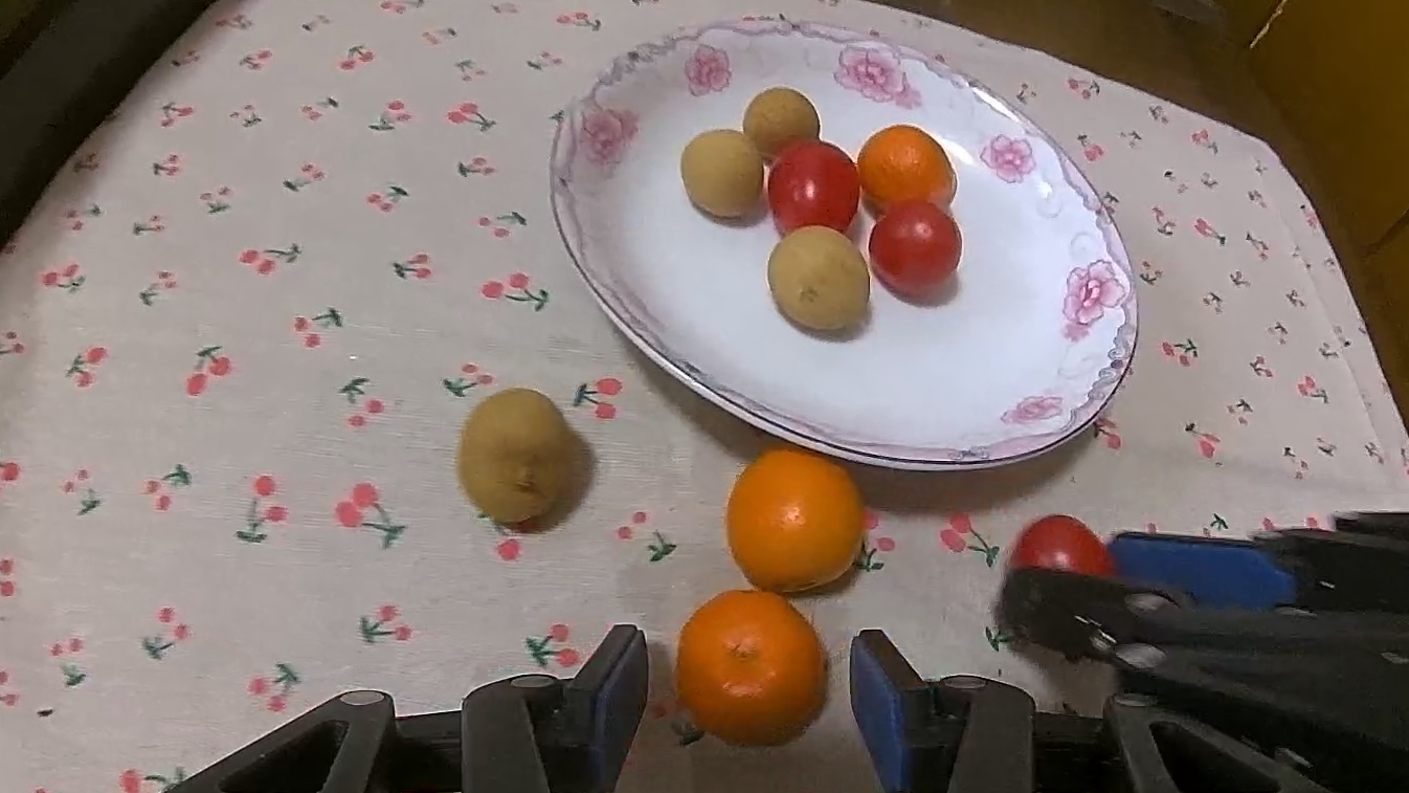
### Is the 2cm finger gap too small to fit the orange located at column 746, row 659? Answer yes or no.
Yes.

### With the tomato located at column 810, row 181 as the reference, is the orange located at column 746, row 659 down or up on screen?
Down.

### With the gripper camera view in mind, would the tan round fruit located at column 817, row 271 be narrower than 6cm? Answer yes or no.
Yes.

